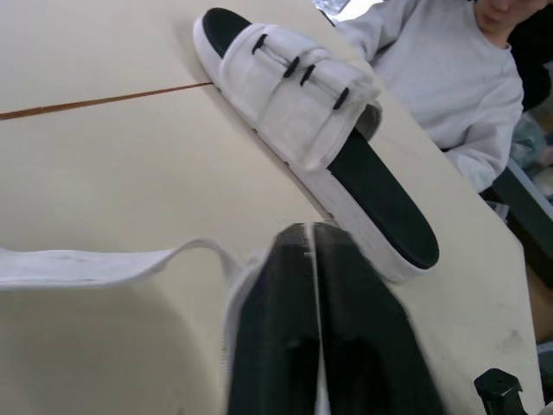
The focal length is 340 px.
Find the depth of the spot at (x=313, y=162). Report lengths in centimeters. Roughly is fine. Its depth is about 24 centimeters.
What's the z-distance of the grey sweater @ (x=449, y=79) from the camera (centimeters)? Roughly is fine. Somewhere near 89 centimeters.
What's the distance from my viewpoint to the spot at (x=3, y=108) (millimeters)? Maybe 138 millimeters.
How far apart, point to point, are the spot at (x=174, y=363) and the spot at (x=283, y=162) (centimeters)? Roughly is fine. Just about 17 centimeters.
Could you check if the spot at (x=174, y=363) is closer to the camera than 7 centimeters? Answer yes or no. No.
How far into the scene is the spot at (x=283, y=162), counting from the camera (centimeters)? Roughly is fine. It's about 26 centimeters away.
